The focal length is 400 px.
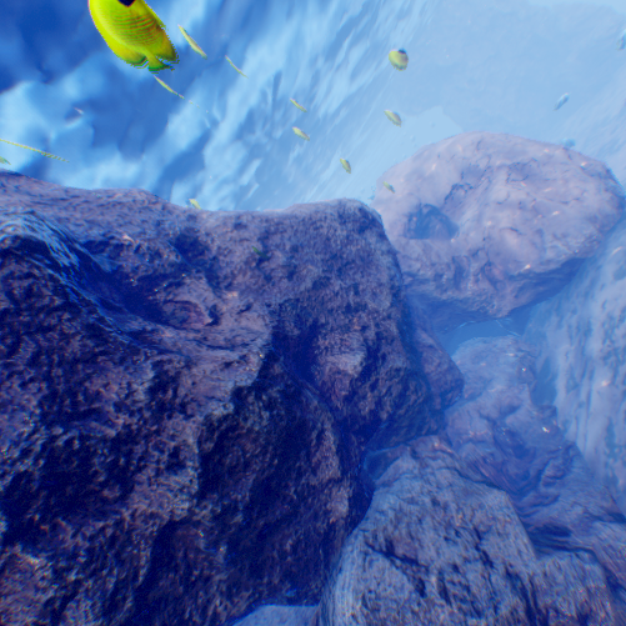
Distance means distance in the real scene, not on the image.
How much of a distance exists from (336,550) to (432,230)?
994cm

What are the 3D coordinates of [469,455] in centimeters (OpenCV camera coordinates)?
(325, 297, 798)

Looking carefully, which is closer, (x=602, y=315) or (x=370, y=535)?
(x=370, y=535)

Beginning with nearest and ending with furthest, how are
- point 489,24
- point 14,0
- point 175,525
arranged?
point 175,525, point 14,0, point 489,24

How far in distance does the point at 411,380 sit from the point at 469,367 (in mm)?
5038

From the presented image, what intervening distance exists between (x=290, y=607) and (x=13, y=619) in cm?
397

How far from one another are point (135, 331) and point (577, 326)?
8.59 metres

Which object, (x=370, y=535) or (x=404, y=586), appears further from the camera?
(x=370, y=535)

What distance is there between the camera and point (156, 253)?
5.68m

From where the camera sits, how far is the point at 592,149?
64.0ft

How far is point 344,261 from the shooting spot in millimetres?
7251

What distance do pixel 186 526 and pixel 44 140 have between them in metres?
9.12

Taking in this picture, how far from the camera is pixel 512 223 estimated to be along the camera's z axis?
9.89m

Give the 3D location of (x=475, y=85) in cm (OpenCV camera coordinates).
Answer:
(1303, -1799, 3224)

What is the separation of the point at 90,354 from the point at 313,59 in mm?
18509

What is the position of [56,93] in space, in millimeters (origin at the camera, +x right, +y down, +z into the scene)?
(-5194, -4449, 8698)

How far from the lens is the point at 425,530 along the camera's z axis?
16.3ft

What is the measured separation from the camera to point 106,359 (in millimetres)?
4048

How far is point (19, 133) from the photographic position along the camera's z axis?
28.1 ft

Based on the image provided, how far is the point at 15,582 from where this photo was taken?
3050mm

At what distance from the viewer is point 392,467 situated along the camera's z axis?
261 inches

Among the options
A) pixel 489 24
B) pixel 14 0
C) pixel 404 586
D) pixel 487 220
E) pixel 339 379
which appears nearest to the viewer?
pixel 404 586
